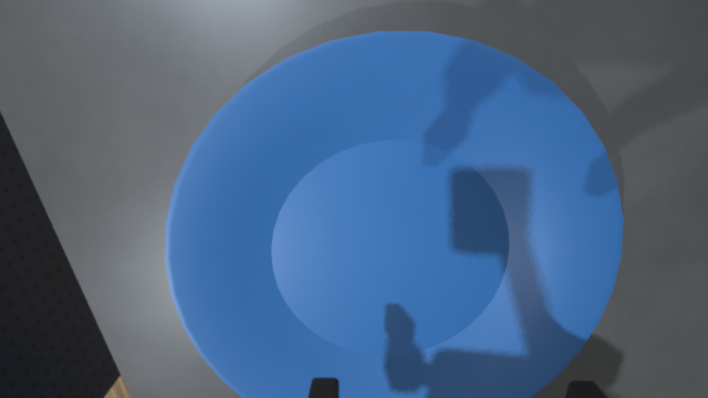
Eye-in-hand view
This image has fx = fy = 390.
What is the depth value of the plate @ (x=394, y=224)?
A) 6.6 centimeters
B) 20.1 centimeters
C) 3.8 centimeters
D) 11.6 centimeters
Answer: B
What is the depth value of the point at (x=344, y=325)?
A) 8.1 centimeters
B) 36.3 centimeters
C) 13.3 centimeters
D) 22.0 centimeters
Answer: D
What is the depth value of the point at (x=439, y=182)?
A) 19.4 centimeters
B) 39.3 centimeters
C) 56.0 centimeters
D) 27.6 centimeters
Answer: A
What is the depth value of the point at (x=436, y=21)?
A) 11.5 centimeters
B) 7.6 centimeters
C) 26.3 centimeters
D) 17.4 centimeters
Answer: D
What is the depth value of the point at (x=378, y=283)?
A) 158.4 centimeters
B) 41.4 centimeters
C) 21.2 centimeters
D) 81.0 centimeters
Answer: C
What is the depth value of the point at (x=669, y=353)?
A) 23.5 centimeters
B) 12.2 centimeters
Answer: A
